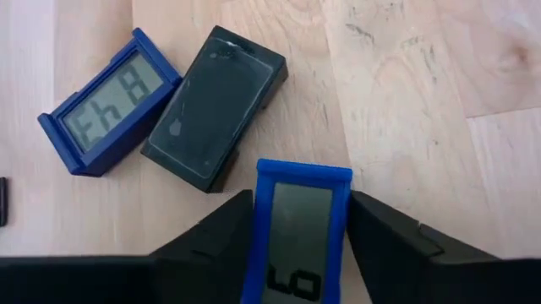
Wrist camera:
To retreat from the blue timer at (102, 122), should a gripper at the image's centre head left or right in the picture?
A: right
B: left
Answer:
A
If I tell someone standing where the camera is to look right of the blue timer to find the dark rectangle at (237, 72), is that correct advice?
A: yes
B: no
Answer:
A
Suppose the wrist-camera picture is spun 180 degrees. Of the dark rectangle or the blue timer, which ends up closer to the image's bottom?
A: the dark rectangle
B: the blue timer
Answer:
A
